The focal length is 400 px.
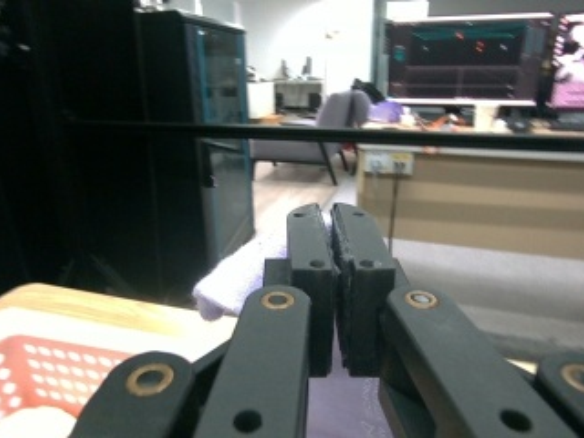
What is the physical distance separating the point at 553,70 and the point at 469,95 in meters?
0.321

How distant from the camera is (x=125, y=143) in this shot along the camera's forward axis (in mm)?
1357

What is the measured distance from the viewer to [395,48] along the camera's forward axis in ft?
5.725

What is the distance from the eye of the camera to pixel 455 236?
147.0 centimetres

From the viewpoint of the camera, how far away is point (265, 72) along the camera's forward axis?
4867 millimetres

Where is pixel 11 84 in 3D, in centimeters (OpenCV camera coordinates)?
(-89.0, -42.7, 125.9)

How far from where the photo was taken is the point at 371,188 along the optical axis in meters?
1.493

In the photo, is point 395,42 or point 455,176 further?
point 395,42

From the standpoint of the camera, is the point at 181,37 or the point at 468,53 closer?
the point at 181,37

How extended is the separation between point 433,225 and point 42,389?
1.363m

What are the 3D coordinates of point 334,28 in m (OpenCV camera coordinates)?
(0.489, -2.165, 4.481)

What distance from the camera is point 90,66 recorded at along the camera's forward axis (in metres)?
1.283

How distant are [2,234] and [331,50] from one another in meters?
4.052

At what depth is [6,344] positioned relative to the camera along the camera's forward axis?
13.10 inches

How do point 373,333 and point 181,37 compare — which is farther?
point 181,37

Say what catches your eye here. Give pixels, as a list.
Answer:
- lilac cloth (241, 274)

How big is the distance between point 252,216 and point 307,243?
2.250m

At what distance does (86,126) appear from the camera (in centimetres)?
131.3
